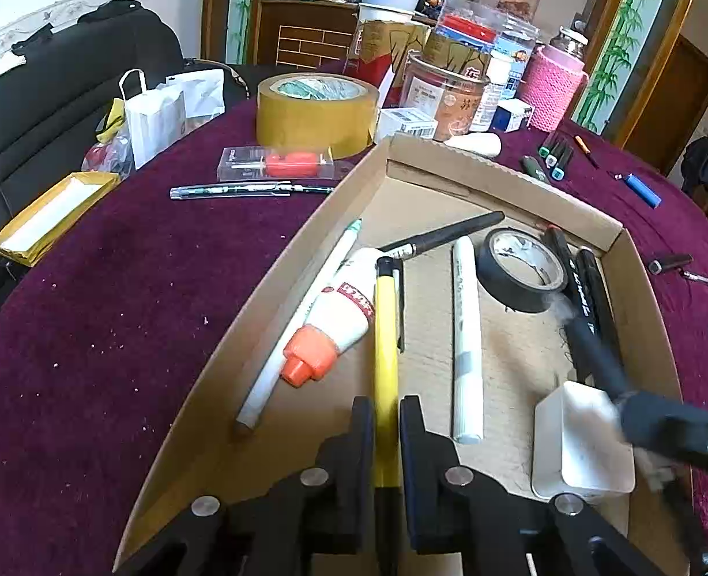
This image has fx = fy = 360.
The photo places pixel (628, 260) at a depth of 20.6 cm.
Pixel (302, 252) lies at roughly 16.6 cm from the camera.
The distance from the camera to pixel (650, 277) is 26.1 cm.
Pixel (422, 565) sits 10.1 cm from the camera.
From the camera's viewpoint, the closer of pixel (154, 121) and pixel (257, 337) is pixel (257, 337).
